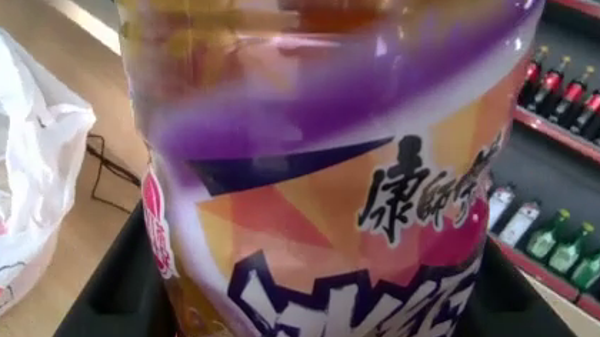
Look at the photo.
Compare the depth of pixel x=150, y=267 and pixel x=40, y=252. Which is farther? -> pixel x=40, y=252
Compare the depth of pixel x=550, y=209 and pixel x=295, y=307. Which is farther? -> pixel x=550, y=209
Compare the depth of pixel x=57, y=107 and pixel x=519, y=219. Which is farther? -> pixel x=519, y=219
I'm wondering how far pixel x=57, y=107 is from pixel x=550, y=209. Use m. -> 1.729 metres
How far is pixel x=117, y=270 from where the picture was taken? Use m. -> 0.086 metres
